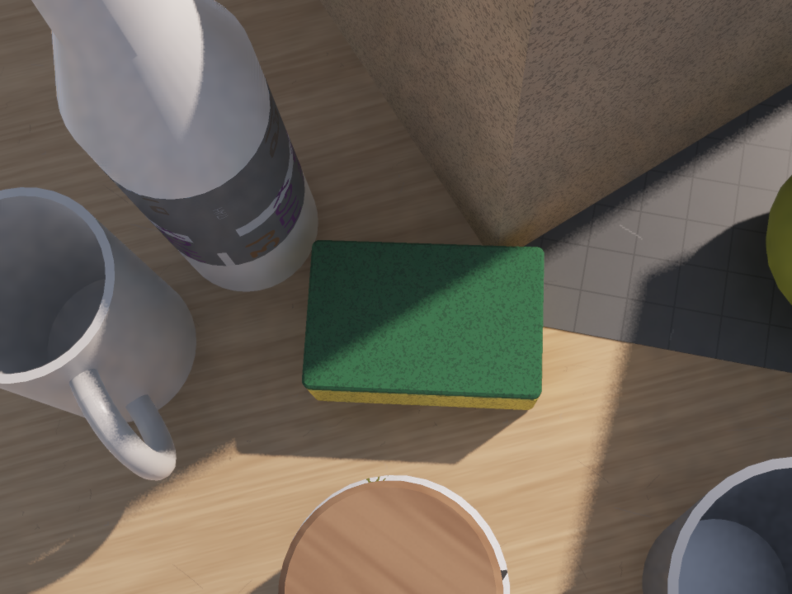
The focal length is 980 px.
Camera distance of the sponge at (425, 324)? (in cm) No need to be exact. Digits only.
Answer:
37
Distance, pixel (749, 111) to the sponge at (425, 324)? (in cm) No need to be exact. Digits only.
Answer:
18
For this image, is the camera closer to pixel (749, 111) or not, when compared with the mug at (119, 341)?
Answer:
no
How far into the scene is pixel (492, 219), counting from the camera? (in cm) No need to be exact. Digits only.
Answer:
37
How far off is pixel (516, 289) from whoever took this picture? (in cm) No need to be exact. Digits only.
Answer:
37
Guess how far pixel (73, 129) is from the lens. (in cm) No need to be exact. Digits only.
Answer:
28
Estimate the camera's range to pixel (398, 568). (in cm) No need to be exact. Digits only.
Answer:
26
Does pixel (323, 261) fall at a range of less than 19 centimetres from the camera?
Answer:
no
